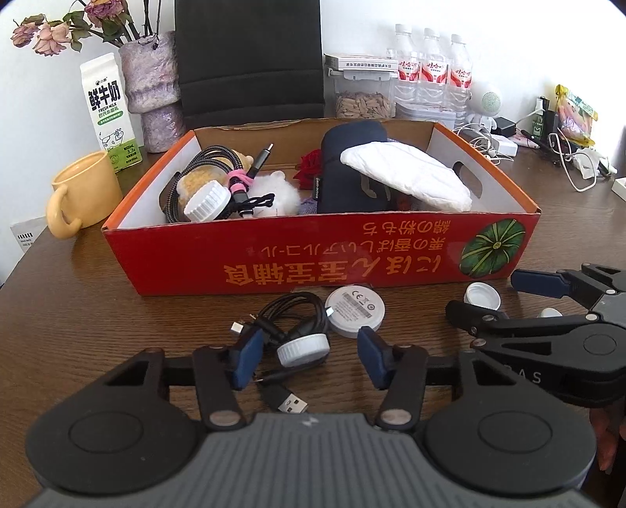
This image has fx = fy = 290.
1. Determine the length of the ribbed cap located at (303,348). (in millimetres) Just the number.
29
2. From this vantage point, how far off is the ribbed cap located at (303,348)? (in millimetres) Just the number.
151
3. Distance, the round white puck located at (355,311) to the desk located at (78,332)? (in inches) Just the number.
9.1
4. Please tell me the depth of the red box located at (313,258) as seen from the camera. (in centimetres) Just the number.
19.0
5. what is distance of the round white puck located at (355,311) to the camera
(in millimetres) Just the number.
192
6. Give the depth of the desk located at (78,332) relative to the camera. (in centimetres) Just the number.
18.7
